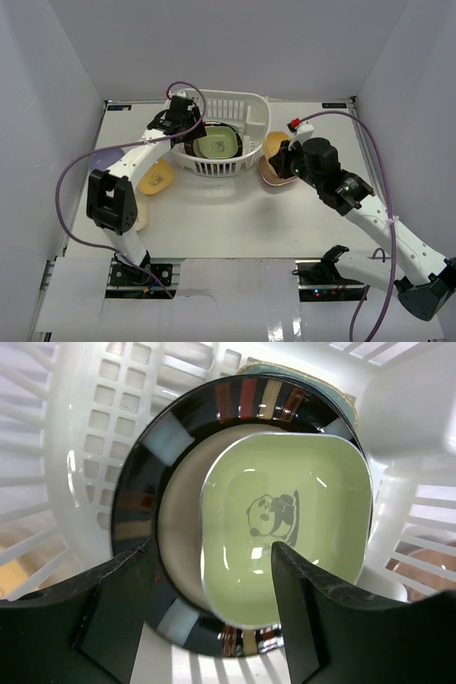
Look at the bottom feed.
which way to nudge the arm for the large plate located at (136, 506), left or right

left

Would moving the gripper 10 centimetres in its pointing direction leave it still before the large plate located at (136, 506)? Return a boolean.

false

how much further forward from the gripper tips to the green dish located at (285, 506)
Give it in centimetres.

7.0

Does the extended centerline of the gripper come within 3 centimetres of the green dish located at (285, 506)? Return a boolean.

false

